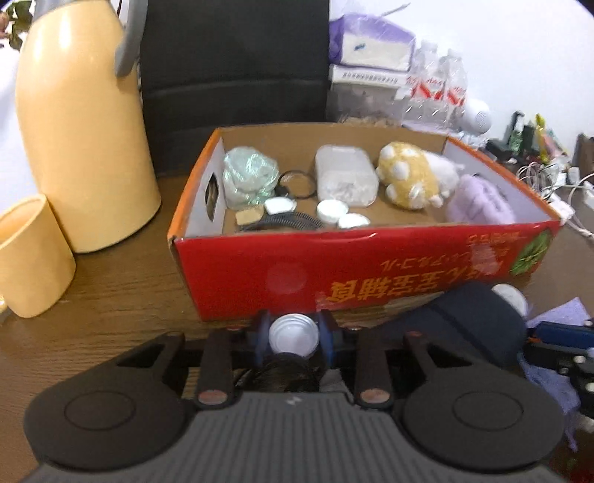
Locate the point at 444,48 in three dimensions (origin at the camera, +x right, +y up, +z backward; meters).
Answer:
(0.290, 0.386, -0.376)

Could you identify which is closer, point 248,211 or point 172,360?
point 172,360

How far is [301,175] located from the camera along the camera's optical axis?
32.7 centimetres

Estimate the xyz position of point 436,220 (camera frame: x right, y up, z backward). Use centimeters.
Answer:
(15.0, 2.8, -26.6)

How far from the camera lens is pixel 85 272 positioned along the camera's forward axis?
0.667 feet

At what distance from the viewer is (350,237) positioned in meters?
0.14

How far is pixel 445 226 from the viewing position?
0.486ft

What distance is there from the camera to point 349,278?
161 mm

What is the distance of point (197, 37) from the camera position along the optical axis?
0.839 ft

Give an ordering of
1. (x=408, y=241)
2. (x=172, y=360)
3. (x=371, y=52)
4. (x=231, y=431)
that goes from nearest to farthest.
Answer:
1. (x=231, y=431)
2. (x=172, y=360)
3. (x=408, y=241)
4. (x=371, y=52)

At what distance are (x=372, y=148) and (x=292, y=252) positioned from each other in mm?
244

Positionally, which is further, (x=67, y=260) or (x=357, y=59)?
(x=357, y=59)

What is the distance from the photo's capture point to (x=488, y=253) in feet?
0.55

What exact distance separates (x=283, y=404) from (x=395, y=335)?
0.303ft

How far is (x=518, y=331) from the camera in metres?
0.13

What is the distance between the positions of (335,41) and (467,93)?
383 millimetres

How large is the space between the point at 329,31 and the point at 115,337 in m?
0.39
